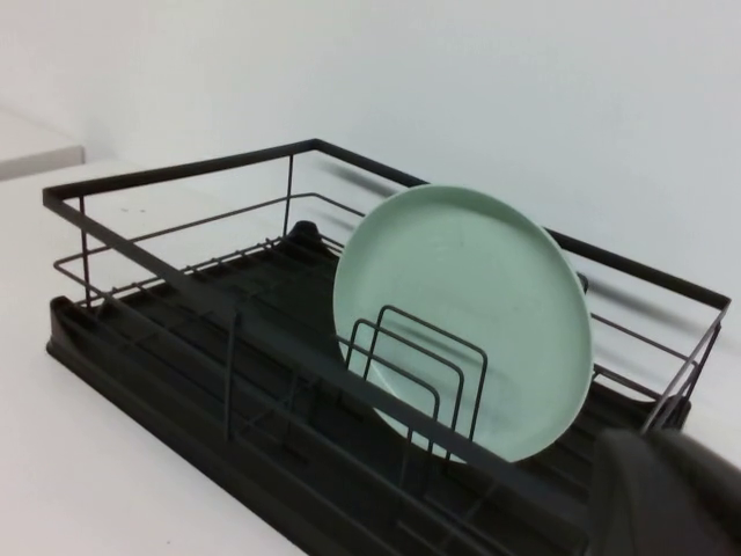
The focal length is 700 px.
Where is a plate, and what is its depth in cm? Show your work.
Pixel: (475, 286)
Edge pixels: (348, 241), (589, 380)
Span in the image = √((589 − 348)² + (380 − 241)²) = 278 px
Physical span ≈ 18.5 cm
Depth = focal length × physical span ÷ span in the image = 700 × 18.5 ÷ 278 = 46.6 cm
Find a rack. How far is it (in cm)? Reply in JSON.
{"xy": [214, 350], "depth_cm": 54.0}
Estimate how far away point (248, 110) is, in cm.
76.7
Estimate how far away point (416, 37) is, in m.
0.63
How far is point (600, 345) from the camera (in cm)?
63.0
